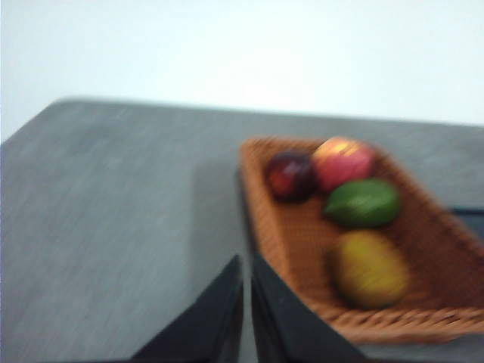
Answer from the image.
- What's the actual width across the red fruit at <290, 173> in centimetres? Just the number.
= 5.5
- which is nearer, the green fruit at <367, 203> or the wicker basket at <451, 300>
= wicker basket
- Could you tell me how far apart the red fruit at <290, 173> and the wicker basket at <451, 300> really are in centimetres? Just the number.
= 19.1
